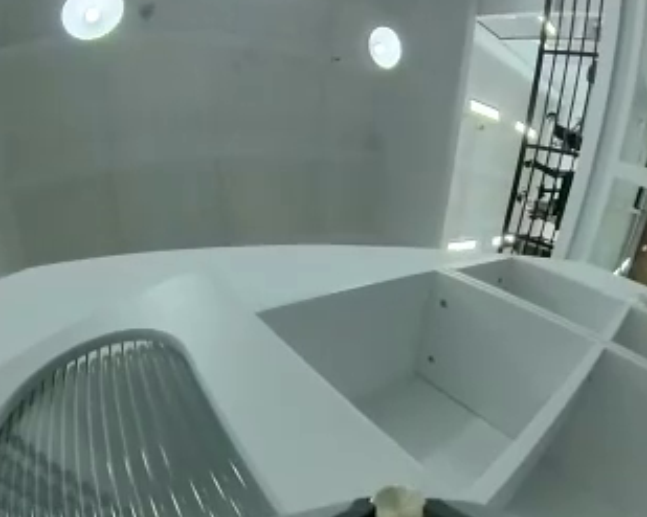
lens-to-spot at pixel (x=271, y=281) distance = 1.22 metres
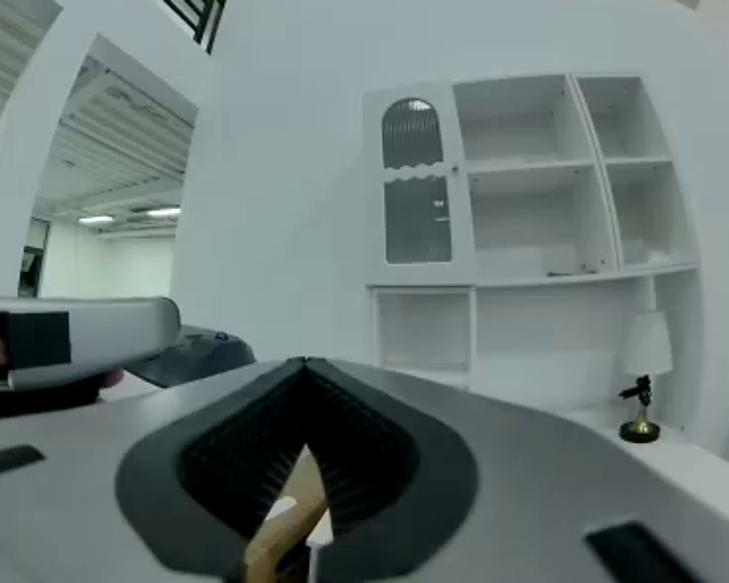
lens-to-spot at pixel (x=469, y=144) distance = 1.03 metres
